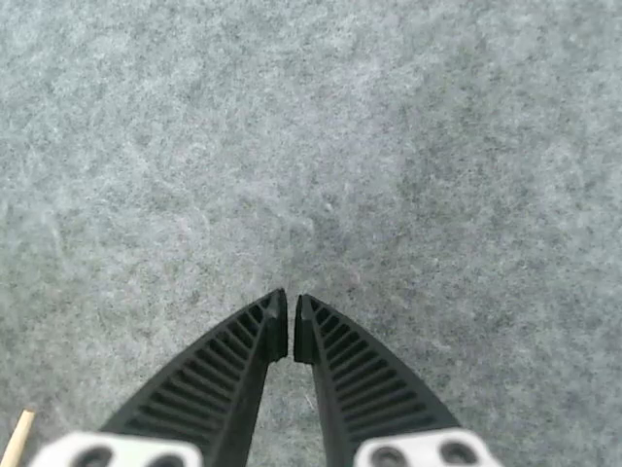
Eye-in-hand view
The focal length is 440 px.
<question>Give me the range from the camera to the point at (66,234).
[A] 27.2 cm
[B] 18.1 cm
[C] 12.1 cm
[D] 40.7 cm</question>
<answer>B</answer>
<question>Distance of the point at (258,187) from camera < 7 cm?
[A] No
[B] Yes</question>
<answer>A</answer>
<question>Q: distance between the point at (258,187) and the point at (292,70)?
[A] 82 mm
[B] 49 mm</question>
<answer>B</answer>
